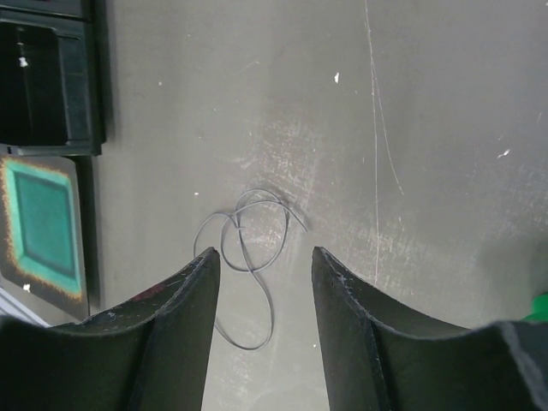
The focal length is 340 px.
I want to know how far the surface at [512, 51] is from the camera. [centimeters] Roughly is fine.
18 centimeters
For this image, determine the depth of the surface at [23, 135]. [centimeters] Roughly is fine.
41 centimeters
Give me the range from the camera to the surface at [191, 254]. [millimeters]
331 millimeters
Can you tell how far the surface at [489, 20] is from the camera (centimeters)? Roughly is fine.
18 centimeters
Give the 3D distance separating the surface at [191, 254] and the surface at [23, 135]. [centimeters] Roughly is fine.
27 centimeters
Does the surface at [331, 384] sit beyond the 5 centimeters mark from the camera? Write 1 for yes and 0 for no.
1
